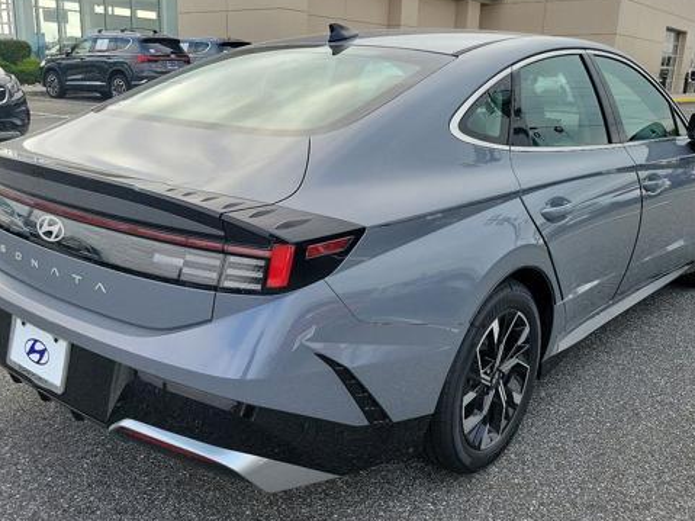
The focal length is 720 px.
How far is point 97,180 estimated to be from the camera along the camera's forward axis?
6.60ft

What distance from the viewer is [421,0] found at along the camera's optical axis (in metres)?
28.1

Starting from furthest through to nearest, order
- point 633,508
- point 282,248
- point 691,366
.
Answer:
point 691,366
point 633,508
point 282,248

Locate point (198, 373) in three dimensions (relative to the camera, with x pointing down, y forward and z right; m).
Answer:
(0.29, 1.81, -0.38)

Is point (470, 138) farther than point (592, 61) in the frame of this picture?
No

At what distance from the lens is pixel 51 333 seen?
2072mm

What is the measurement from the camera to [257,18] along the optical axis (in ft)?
72.6

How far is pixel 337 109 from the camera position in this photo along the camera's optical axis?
236 centimetres

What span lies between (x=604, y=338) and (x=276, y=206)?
2647 millimetres

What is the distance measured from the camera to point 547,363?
297cm

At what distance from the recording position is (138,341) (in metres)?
1.91

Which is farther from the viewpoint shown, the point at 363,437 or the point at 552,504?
the point at 552,504

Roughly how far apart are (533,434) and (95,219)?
1888 mm

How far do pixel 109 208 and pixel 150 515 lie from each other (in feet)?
3.27

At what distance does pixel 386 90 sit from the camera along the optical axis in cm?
243

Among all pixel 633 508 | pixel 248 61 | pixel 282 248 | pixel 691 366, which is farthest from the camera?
pixel 691 366

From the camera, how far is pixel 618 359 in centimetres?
366

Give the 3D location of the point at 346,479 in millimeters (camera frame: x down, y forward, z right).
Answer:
(775, 2522, -5)

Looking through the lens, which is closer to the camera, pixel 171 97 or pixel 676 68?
pixel 171 97

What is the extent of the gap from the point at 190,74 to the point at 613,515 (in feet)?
7.77

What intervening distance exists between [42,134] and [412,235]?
148 centimetres

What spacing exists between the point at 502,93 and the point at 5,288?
1836 millimetres

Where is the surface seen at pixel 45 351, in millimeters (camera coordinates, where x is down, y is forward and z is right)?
(274, 2120, -905)
